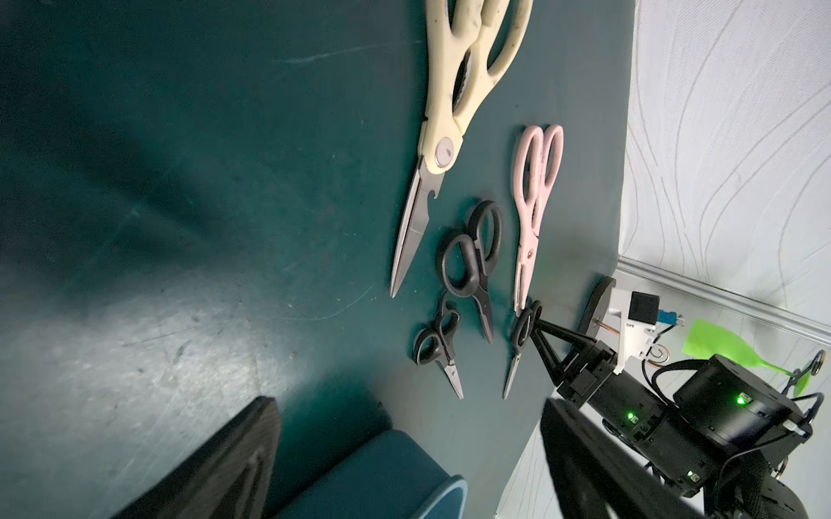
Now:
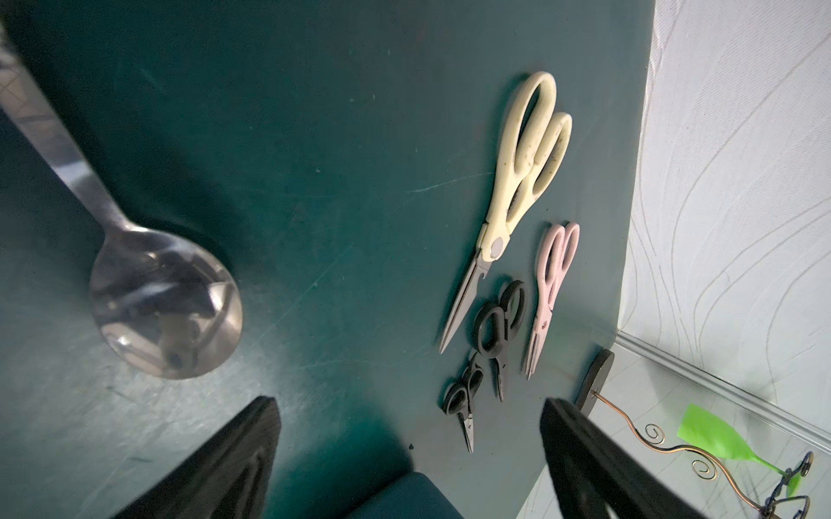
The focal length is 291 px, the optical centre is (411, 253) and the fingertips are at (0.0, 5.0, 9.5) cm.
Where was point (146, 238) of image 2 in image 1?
out of view
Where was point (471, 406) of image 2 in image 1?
[449, 352]
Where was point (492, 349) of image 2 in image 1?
[466, 286]
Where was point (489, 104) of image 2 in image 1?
out of view
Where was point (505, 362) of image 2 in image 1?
[485, 299]
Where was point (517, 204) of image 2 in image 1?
[467, 90]
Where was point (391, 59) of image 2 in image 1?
out of view
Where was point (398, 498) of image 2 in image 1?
[377, 458]
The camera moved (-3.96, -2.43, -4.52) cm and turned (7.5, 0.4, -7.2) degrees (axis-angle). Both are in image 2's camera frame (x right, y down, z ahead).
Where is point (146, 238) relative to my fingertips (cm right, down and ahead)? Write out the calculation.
In image 1: out of view, so can't triangulate
Depth ≈ 8.9 cm
Right of the camera = (x - centre x) * depth / focal length = (146 - 411) * 8.9 / 291 = -8.1 cm
Down from the camera = (y - centre y) * depth / focal length = (238 - 253) * 8.9 / 291 = -0.5 cm
Offset = (right, down, depth) - fingertips = (-8.1, -0.5, 8.9) - (0.0, 5.0, 9.5) = (-8.1, -5.5, -0.6) cm
Would closing now pinch that exact spot? no
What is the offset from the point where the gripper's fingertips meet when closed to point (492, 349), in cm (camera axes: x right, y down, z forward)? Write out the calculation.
In image 1: (466, 286)
Lens distortion: small
Corrected for the turn = (466, 286) rotated by (-7.5, -0.4, 7.2) degrees = (458, 332)
Shift in x = 458 - 492 = -34 px
Pixels from centre = 458 - 411 = 47 px
Depth = (focal length * move right - pixels from centre * move ahead) / shift = (291 * (-3.96) - 47 * (-4.52)) / (-34) = (-1152.36 - (-212.44)) / (-34) = -939.92 / (-34) = 27.6 cm
Right of the camera ≈ 7.7 cm
Down from the camera ≈ 8.6 cm
Offset = (right, down, depth) - fingertips = (7.7, 8.6, 27.6) - (0.0, 5.0, 9.5) = (7.7, 3.6, 18.1) cm
Would closing now pinch that exact spot? no
